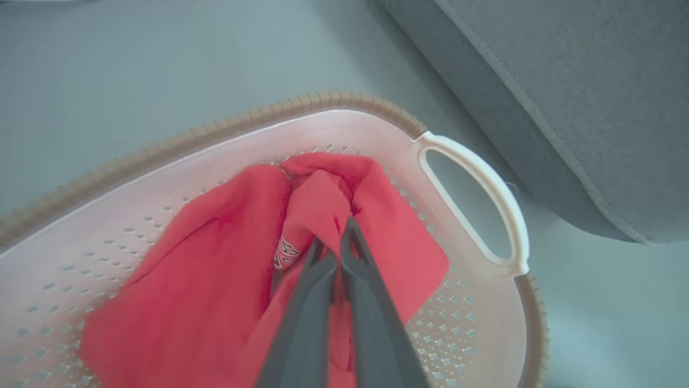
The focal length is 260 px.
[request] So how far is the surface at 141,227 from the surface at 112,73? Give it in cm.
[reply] 24.6 cm
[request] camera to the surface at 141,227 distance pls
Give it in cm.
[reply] 18.3 cm
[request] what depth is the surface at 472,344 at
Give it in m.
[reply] 0.178 m
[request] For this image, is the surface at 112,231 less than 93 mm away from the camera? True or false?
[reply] false
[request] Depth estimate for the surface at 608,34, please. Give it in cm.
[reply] 19.3 cm
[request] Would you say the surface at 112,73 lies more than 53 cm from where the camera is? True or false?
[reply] false
